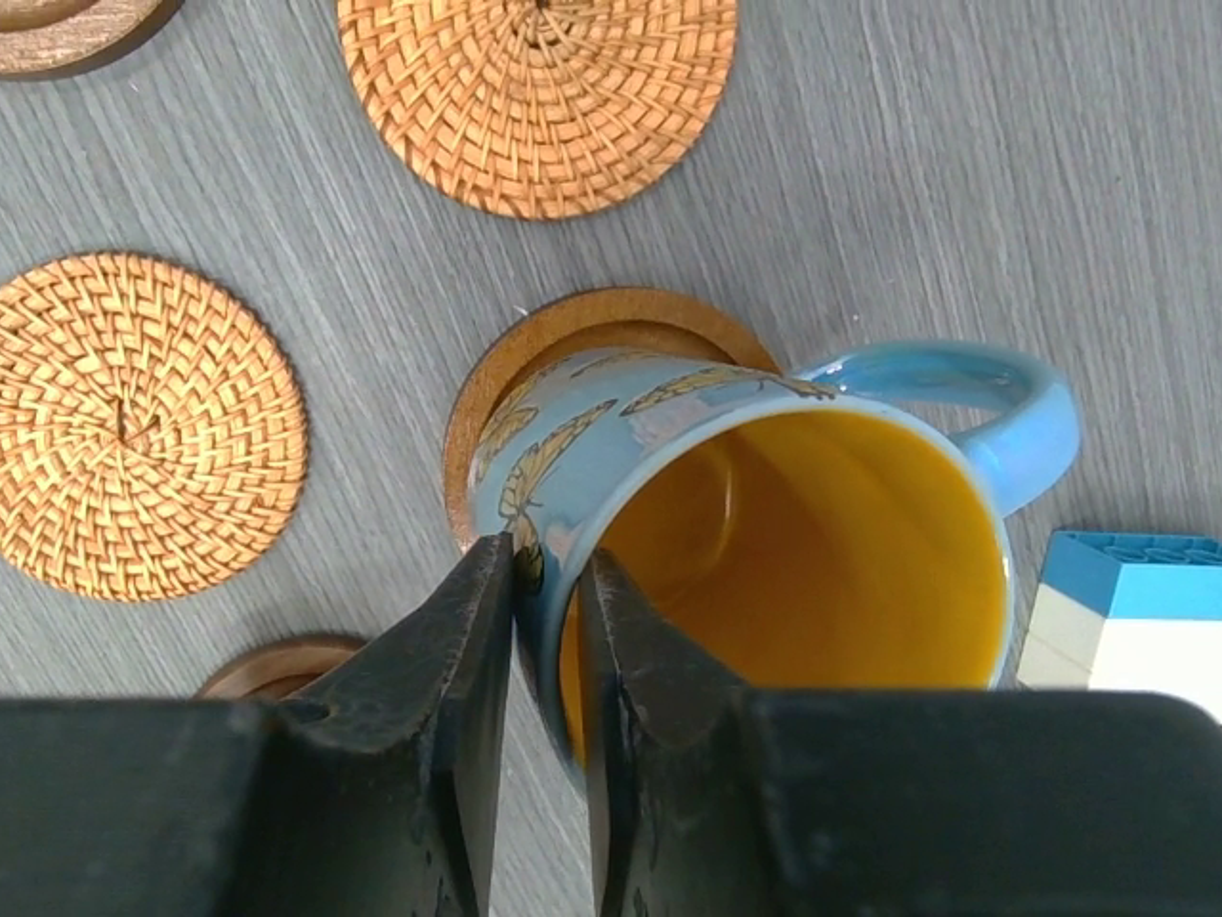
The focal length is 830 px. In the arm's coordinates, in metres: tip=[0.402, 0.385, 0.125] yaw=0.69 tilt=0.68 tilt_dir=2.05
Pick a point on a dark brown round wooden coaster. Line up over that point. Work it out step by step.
Dark brown round wooden coaster: at (621, 316)
Spot straight below the gripper: (539, 554)
Error right in the picture ~ 0.038 m
Error up in the picture ~ 0.038 m
Picture right, in the arm's axes = (cos(yaw), sin(yaw)) = (cos(0.69), sin(0.69)) = (0.771, 0.637)
Picture up, in the arm's axes = (-sin(yaw), cos(yaw)) = (-0.637, 0.771)
Move = error right * picture right + error up * picture up = 0.038 * (0.771, 0.637) + 0.038 * (-0.637, 0.771) = (0.005, 0.054) m
Goal = tip + move = (0.402, 0.385) + (0.005, 0.054) = (0.407, 0.439) m
Distance to move = sqrt(0.005**2 + 0.054**2) = 0.054 m
Lined up before moving (within 0.02 m)? 0.054 >= 0.02, so no
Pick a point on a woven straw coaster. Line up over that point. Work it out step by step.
Woven straw coaster: at (121, 405)
Spot straight below the gripper: (539, 554)
Error right in the picture ~ -0.101 m
Error up in the picture ~ 0.015 m
Picture right, in the arm's axes = (cos(yaw), sin(yaw)) = (cos(0.69), sin(0.69)) = (0.771, 0.637)
Picture up, in the arm's axes = (-sin(yaw), cos(yaw)) = (-0.637, 0.771)
Move = error right * picture right + error up * picture up = -0.101 * (0.771, 0.637) + 0.015 * (-0.637, 0.771) = (-0.087, -0.053) m
Goal = tip + move = (0.402, 0.385) + (-0.087, -0.053) = (0.315, 0.332) m
Distance to move = sqrt((-0.087)**2 + (-0.053)**2) = 0.102 m
Lined up before moving (within 0.02 m)? 0.102 >= 0.02, so no
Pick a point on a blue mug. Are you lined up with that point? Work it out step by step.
Blue mug: at (797, 514)
Spot straight below the gripper: (539, 554)
Error right in the picture ~ 0.067 m
Error up in the picture ~ -0.005 m, after correcting for the viewing angle (in raw pixels, the point is above the landing spot)
Picture right, in the arm's axes = (cos(yaw), sin(yaw)) = (cos(0.69), sin(0.69)) = (0.771, 0.637)
Picture up, in the arm's axes = (-sin(yaw), cos(yaw)) = (-0.637, 0.771)
Move = error right * picture right + error up * picture up = 0.067 * (0.771, 0.637) + (-0.005) * (-0.637, 0.771) = (0.055, 0.039) m
Goal = tip + move = (0.402, 0.385) + (0.055, 0.039) = (0.457, 0.424) m
Distance to move = sqrt(0.055**2 + 0.039**2) = 0.067 m
Lined up (within 0.02 m)? 0.067 >= 0.02, so no
